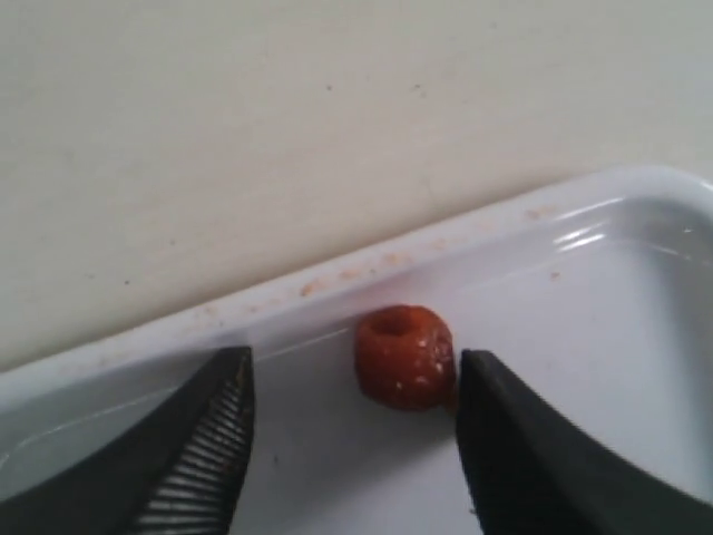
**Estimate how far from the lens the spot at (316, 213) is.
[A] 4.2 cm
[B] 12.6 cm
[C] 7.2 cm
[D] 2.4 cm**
[B] 12.6 cm

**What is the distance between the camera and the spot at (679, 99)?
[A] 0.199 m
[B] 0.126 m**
[B] 0.126 m

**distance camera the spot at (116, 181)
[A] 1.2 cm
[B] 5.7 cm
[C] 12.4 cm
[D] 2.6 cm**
[C] 12.4 cm

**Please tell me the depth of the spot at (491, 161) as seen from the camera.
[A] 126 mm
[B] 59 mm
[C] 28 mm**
[A] 126 mm

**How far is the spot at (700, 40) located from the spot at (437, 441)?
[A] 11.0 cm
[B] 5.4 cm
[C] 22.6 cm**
[A] 11.0 cm

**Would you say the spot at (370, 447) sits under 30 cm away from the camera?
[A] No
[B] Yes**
[B] Yes

